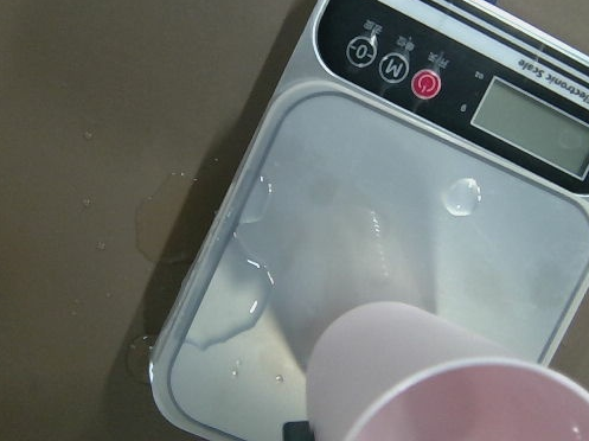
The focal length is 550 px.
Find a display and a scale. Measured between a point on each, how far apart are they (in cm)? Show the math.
Display: at (509, 114), depth ≈ 22.3 cm
Scale: at (437, 163), depth ≈ 21.0 cm
Gap across the image ≈ 3.8 cm
Depth gap = 22.3 - 21.0 = 1.3 cm
Straight-line distance = √(gap across the image² + depth gap²) = √(3.8² + 1.3²) = 4.0 cm
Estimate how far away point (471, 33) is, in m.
0.219
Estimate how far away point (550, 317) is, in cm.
21.8
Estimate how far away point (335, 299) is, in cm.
21.4
